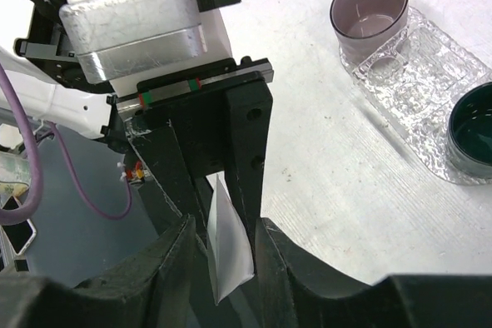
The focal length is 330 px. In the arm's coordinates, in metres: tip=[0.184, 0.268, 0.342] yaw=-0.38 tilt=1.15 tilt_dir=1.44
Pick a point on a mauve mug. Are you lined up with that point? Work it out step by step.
Mauve mug: at (368, 12)
Spot straight below the gripper: (347, 243)
Error right in the image ≈ 0.058 m
Error up in the image ≈ 0.313 m
Image right, in the arm's axes = (cos(yaw), sin(yaw)) = (cos(-0.38), sin(-0.38)) = (0.929, -0.371)
Image up, in the arm's axes = (-sin(yaw), cos(yaw)) = (0.371, 0.929)
Move = error right × image right + error up × image up = 0.058 × (0.929, -0.371) + 0.313 × (0.371, 0.929) = (0.170, 0.269) m
Goal = tip + move = (0.184, 0.268) + (0.170, 0.269) = (0.354, 0.537) m
Length of the move = √(0.170² + 0.269²) = 0.318 m
Lined up (within 0.02 m)? 0.318 ≥ 0.02, so no
